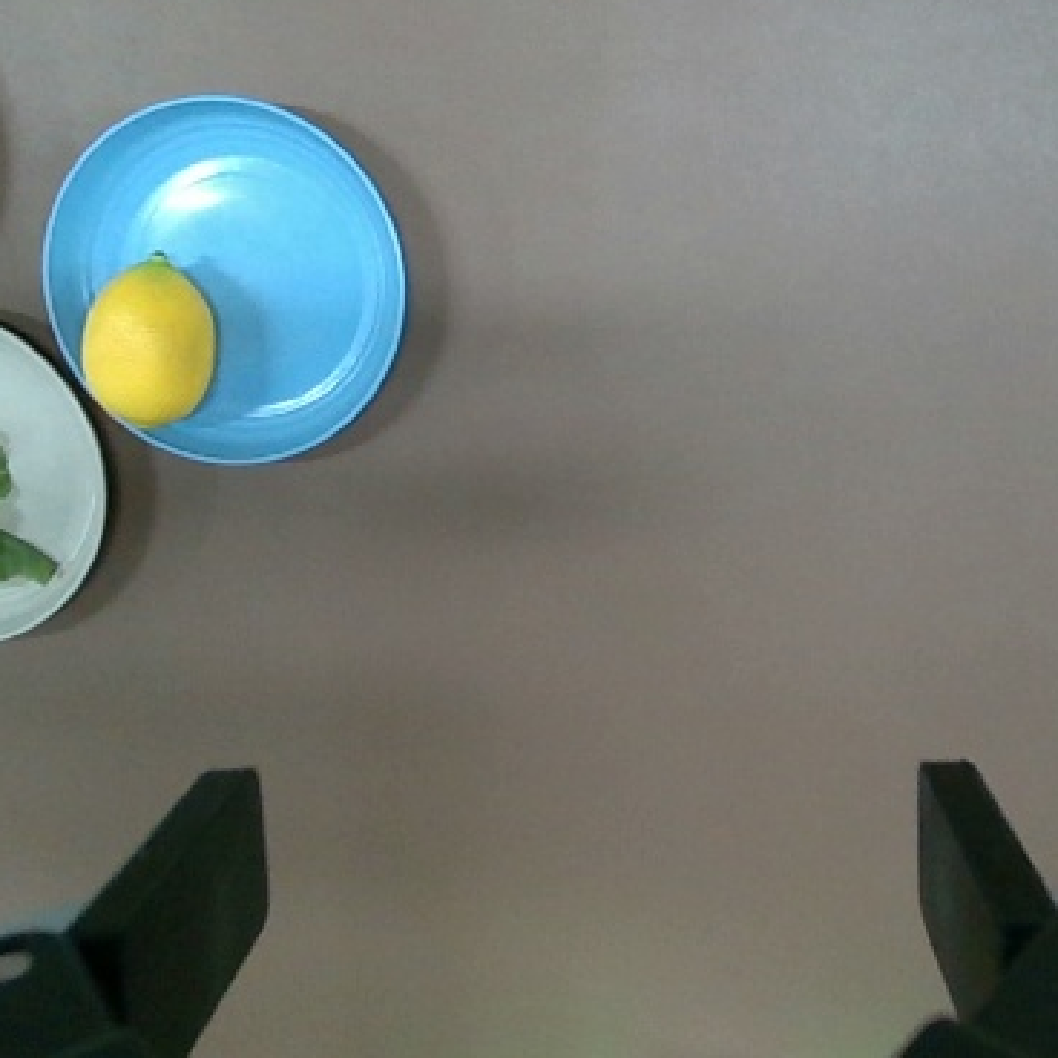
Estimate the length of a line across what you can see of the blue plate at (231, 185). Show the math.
Physical size ≈ 19.9 cm
Opposite edges: (224, 96), (224, 461)
Size in the image = 461 − 96 = 365 px
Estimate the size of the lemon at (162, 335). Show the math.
Physical size ≈ 7.4 cm
Opposite edges: (98, 400), (202, 296)
Size in the image = √((202 − 98)² + (400 − 296)²) = 147 px
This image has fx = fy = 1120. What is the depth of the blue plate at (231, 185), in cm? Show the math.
Depth = focal length × physical size / size in the image = 1120 × 19.9 / 365 = 61.1 cm
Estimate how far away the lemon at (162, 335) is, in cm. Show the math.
Depth = focal length × physical size / size in the image = 1120 × 7.4 / 147 = 56.4 cm
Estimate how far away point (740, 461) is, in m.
0.628
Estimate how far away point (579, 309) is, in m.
0.619
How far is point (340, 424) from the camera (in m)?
0.611
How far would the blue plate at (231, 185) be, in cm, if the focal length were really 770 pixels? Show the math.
Depth = focal length × physical size / size in the image = 770 × 19.9 / 365 = 42.0 cm
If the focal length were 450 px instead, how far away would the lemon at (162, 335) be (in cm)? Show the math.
Depth = focal length × physical size / size in the image = 450 × 7.4 / 147 = 22.7 cm
